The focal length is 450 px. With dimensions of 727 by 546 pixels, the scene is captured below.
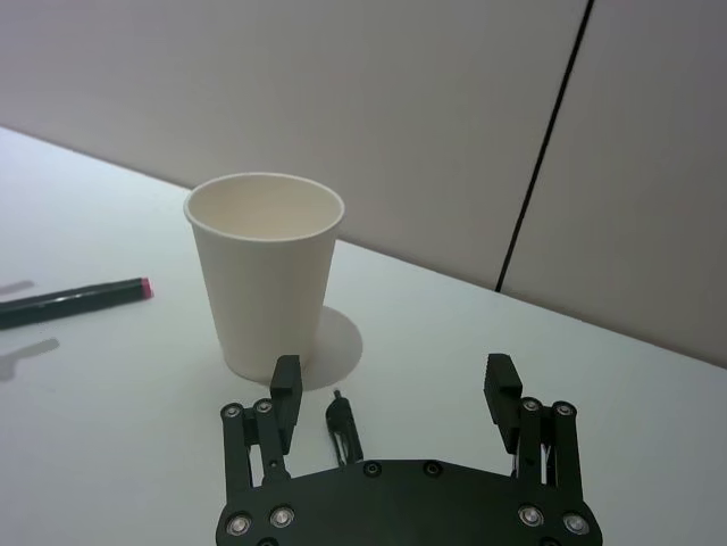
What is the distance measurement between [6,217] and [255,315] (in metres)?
0.333

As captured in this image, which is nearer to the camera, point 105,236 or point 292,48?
point 292,48

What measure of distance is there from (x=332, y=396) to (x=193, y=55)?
14.02 inches

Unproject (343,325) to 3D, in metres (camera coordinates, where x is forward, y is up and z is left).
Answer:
(0.349, -0.041, 0.017)

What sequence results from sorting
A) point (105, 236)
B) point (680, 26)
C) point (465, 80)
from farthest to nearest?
point (105, 236)
point (465, 80)
point (680, 26)

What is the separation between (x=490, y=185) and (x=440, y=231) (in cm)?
6.3

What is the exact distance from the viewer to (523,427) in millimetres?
144

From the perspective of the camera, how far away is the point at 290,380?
160mm

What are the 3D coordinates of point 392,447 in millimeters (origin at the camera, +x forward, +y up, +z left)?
(263, -103, -16)

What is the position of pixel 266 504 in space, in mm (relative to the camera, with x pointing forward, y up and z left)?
(107, -56, 24)

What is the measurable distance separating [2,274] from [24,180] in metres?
0.190

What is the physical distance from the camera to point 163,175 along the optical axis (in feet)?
1.735

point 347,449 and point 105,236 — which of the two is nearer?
point 347,449

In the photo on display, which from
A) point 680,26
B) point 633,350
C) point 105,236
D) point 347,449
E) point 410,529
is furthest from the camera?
point 105,236

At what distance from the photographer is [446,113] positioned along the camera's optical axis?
0.359 metres

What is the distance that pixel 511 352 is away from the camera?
0.346 m

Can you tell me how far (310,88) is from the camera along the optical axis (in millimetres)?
398

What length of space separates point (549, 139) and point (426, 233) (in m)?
0.133

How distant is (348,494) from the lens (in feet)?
0.356

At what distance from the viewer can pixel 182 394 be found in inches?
10.87

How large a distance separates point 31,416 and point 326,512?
233 mm

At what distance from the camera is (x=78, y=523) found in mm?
207
